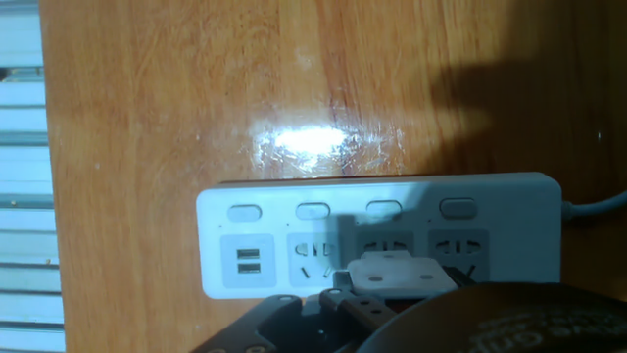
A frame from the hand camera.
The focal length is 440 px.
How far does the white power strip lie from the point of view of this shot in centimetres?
27 centimetres.
